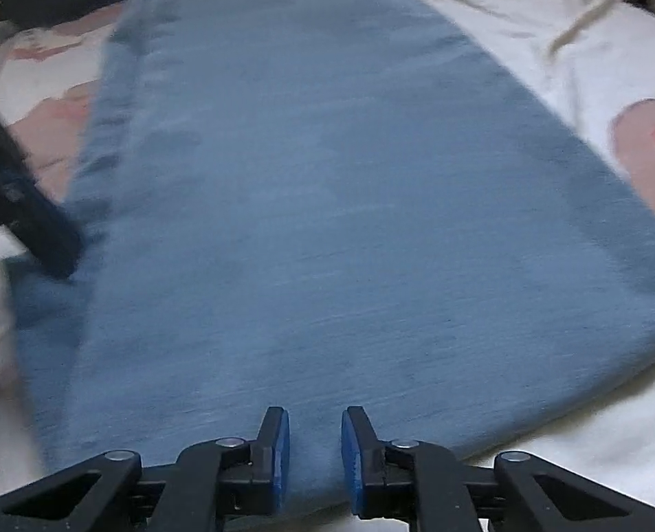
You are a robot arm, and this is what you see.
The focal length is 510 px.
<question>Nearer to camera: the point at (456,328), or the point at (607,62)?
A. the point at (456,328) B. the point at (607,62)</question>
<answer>A. the point at (456,328)</answer>
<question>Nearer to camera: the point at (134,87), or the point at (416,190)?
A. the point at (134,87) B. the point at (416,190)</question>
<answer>B. the point at (416,190)</answer>
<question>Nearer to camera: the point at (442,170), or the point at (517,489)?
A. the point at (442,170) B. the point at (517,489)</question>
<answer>B. the point at (517,489)</answer>
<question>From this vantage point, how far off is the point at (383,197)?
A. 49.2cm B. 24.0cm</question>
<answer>B. 24.0cm</answer>
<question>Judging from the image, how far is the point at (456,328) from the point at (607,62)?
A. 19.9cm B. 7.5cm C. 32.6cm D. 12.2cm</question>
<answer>C. 32.6cm</answer>
